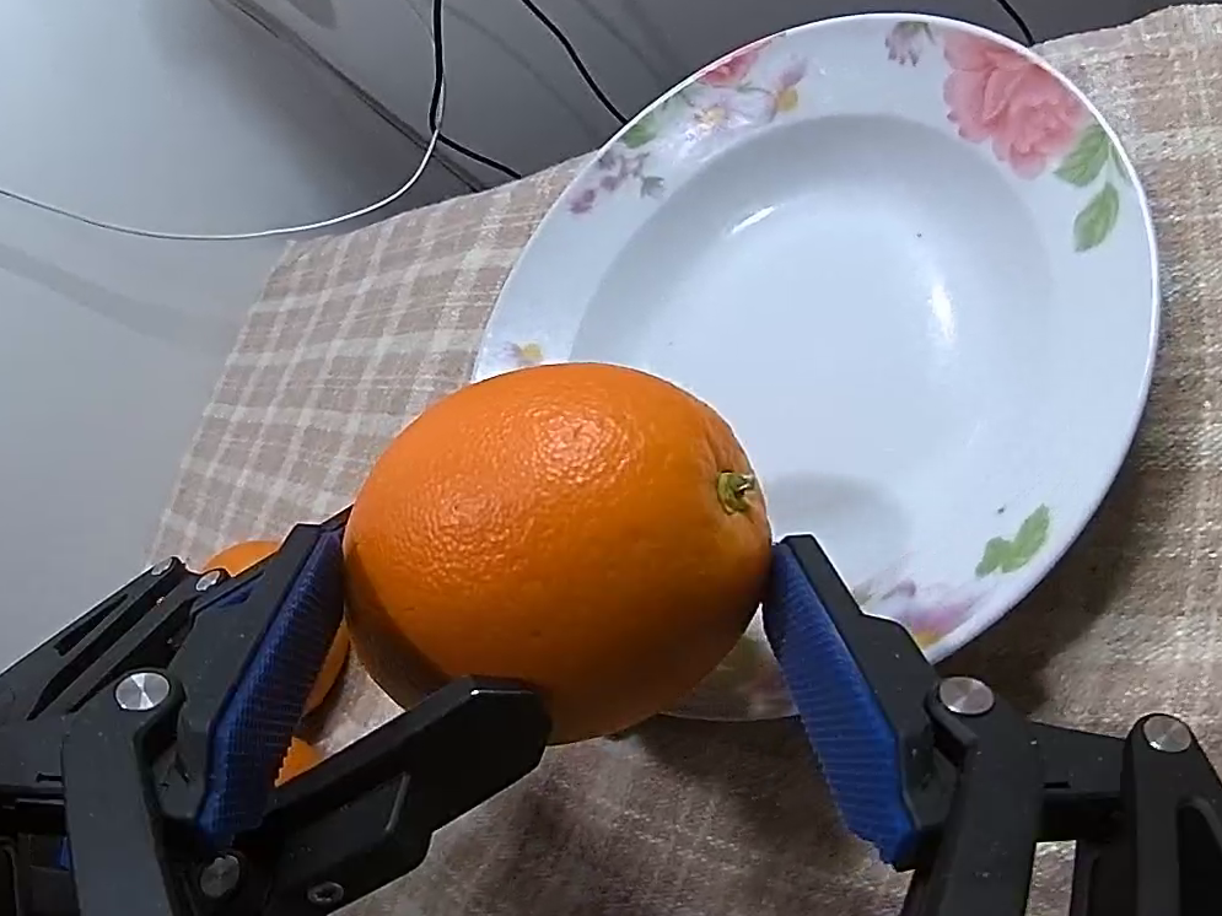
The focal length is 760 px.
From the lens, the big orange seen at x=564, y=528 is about 96 millimetres away.
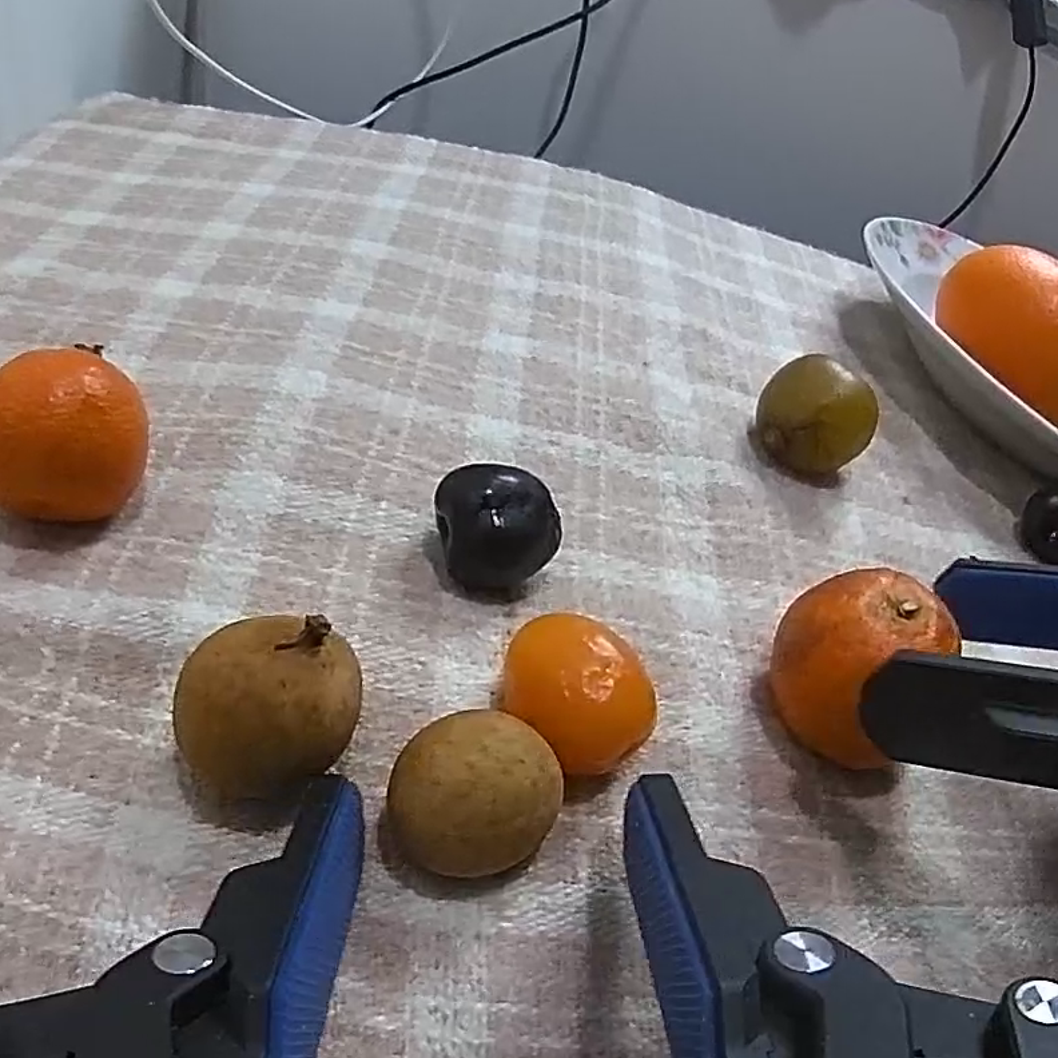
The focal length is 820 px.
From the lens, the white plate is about 305 millimetres away.
